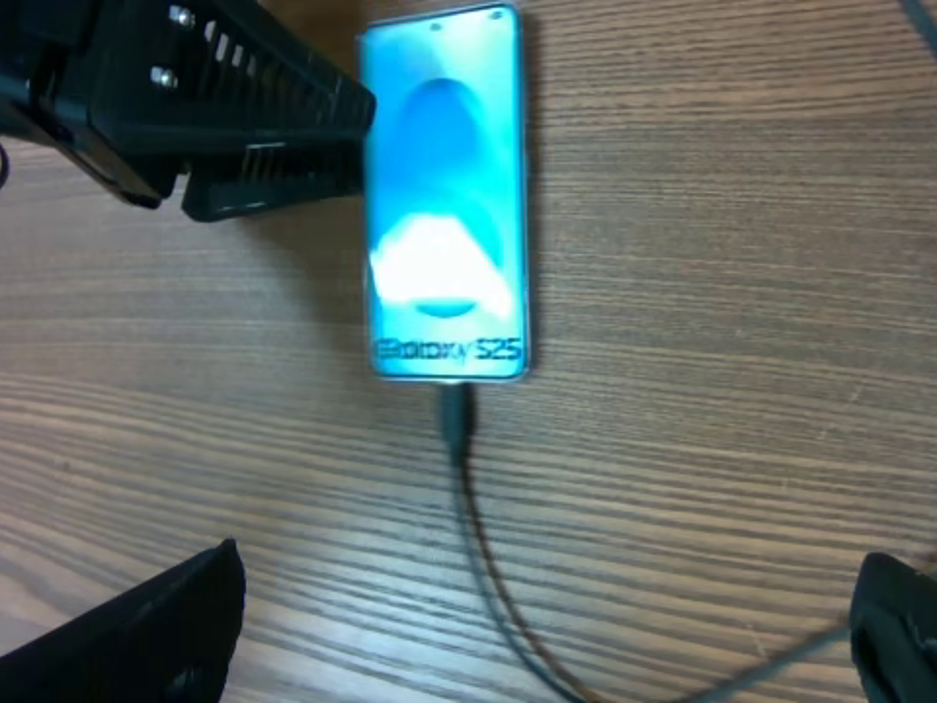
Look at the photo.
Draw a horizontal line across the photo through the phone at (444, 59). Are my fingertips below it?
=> Yes.
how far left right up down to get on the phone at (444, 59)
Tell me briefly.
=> That's 4.3 centimeters to the left and 7.2 centimeters up.
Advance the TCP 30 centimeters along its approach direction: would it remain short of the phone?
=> no
